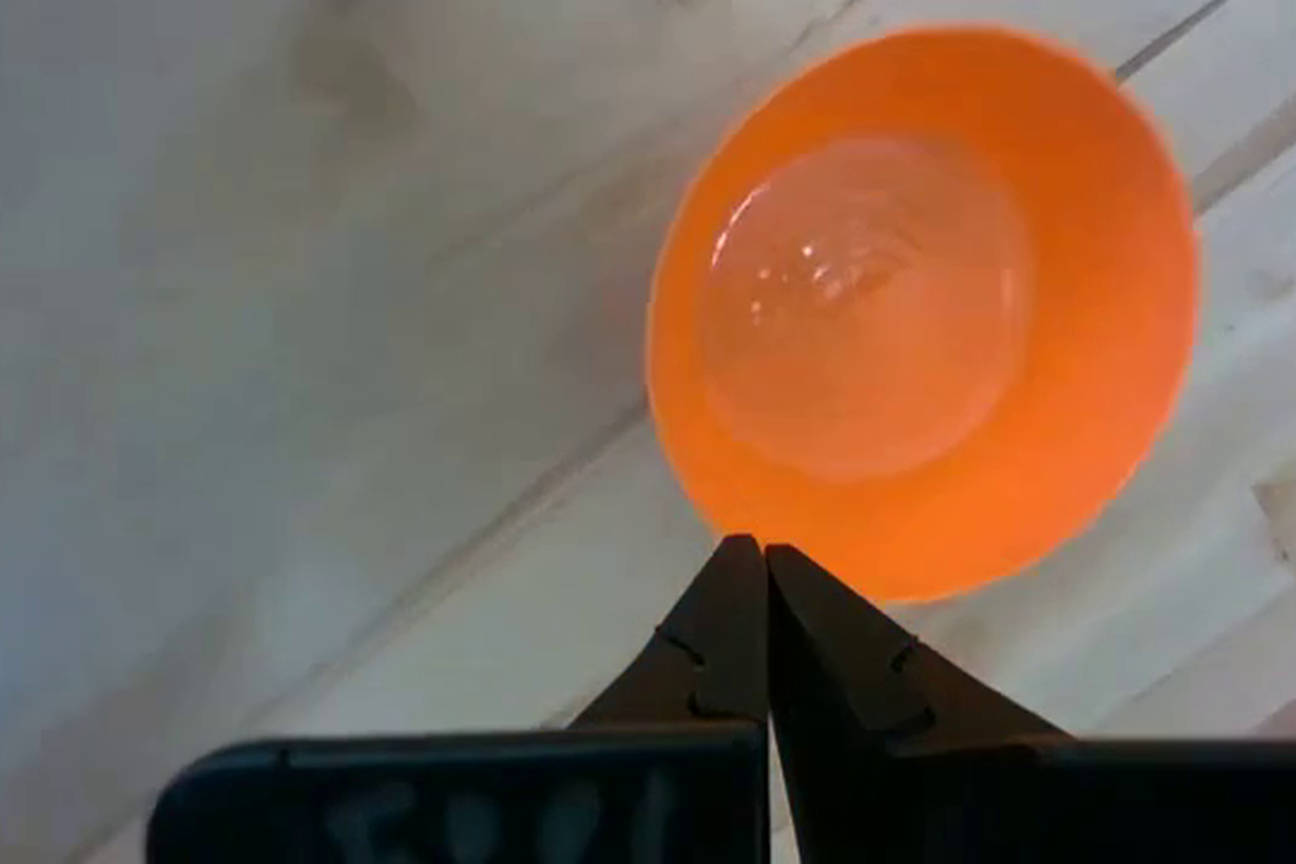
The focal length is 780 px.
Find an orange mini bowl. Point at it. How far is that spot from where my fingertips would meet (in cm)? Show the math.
Where the fingertips would meet: at (772, 575), depth: about 11.0 cm
Orange mini bowl: at (920, 529), depth: about 19.5 cm
Forward = object depth - fingertip depth = 19.5 - 11.0 = 8.5 cm
Right of the fingertips: about 4.5 cm
Down from the fingertips: about 0.3 cm
Distance = sqrt(forward^2 + right^2 + down^2) = sqrt(8.5^2 + 4.5^2 + 0.3^2) = 9.6 cm
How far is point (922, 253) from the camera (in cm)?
19.4
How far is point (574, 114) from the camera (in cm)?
17.4
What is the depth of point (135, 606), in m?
0.195
